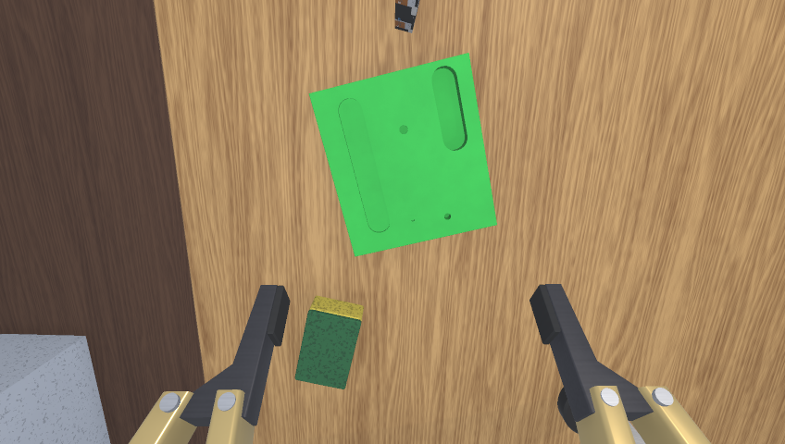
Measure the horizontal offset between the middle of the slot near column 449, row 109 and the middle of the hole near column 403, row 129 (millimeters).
52 millimeters
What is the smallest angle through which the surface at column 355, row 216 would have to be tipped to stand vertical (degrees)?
90°
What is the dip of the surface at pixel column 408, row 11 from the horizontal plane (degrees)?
90°
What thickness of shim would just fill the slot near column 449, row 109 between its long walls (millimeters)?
26 millimeters
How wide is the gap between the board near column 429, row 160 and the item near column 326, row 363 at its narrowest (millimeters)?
67 millimeters
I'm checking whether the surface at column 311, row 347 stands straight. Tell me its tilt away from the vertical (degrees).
90°
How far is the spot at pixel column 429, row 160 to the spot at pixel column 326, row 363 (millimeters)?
267 millimeters
